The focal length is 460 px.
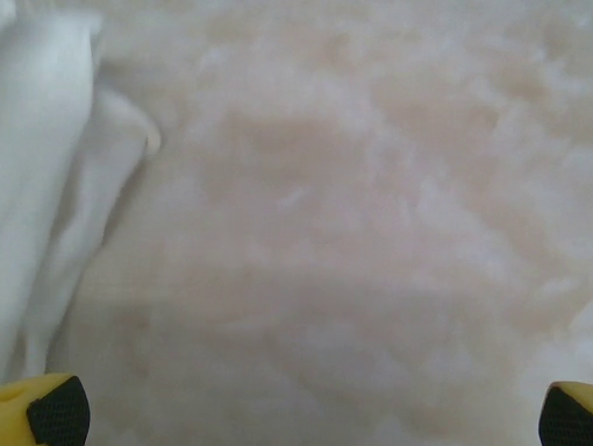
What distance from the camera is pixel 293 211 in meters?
0.198

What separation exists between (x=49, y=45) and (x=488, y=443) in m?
0.204

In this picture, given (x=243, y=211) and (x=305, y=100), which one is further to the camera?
(x=305, y=100)

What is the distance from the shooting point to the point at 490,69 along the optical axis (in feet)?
0.887

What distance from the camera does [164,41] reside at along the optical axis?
262 mm

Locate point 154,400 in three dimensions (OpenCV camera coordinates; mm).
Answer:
(-47, 58, 149)

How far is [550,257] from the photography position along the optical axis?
7.61 inches

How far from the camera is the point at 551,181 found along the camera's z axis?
22.0cm

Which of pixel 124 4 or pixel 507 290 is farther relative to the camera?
pixel 124 4

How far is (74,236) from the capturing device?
0.163m

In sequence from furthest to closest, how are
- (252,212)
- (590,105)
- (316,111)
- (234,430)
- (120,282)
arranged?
(590,105), (316,111), (252,212), (120,282), (234,430)

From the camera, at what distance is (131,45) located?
25.8cm

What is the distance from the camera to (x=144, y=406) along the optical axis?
0.485ft

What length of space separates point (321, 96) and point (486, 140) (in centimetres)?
8.9

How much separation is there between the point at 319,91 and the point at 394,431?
17.2 centimetres

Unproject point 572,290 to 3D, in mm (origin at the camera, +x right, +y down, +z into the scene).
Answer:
(115, 28, 184)

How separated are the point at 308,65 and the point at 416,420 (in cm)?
19.2

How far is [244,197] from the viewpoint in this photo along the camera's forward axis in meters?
0.201

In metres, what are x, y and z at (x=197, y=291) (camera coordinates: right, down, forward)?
(-0.037, 0.026, 0.173)

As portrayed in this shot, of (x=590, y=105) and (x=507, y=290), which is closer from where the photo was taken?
(x=507, y=290)

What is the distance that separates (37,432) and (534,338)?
0.164 meters

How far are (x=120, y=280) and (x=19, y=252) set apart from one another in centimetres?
3.8

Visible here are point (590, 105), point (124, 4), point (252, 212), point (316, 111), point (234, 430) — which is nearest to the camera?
point (234, 430)
